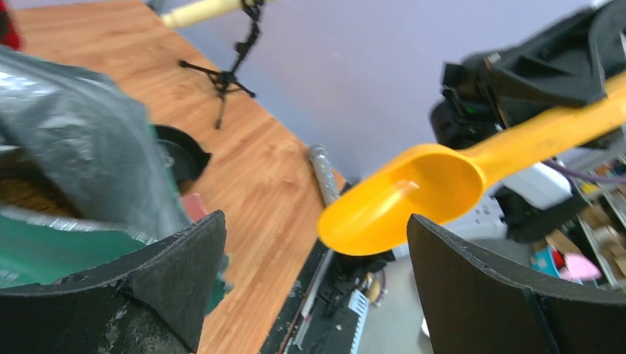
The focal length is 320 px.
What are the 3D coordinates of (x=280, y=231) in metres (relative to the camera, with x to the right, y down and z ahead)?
(-0.078, 0.103, 0.641)

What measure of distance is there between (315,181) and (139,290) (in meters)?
0.720

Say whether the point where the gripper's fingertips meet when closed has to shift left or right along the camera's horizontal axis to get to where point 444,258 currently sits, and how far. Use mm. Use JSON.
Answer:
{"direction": "right", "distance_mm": 43}

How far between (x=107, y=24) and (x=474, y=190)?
0.806m

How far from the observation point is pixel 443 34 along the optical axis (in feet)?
2.187

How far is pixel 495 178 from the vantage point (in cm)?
20.3

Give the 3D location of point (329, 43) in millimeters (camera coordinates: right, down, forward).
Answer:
(25, -324, 752)

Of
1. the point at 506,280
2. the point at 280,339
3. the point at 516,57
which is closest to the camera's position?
the point at 506,280

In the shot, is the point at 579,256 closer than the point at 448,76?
No

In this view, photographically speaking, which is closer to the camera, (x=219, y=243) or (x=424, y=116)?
(x=219, y=243)

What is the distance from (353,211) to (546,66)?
16.9 cm

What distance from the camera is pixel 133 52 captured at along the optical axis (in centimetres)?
67.8

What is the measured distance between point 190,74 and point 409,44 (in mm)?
505

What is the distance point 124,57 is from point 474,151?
719 millimetres

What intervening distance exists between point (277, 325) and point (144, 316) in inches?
19.68

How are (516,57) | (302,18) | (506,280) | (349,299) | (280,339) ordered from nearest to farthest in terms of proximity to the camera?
(506,280) → (516,57) → (280,339) → (349,299) → (302,18)

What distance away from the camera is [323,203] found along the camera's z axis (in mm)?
767

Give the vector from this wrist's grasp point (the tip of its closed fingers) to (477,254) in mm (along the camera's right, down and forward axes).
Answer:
(49, 5, -54)

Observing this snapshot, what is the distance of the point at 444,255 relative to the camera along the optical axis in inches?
4.14

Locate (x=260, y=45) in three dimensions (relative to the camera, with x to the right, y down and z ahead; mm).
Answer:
(-147, -343, 809)

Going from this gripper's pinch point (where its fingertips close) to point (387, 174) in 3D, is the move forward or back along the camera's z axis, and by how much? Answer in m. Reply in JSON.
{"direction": "forward", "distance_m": 0.071}

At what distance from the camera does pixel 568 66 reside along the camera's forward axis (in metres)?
0.213

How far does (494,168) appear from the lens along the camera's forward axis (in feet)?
0.656

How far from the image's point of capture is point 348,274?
66.3 cm

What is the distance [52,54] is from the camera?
1.841 ft

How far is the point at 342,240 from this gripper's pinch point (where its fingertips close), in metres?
0.091

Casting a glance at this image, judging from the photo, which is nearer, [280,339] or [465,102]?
[465,102]
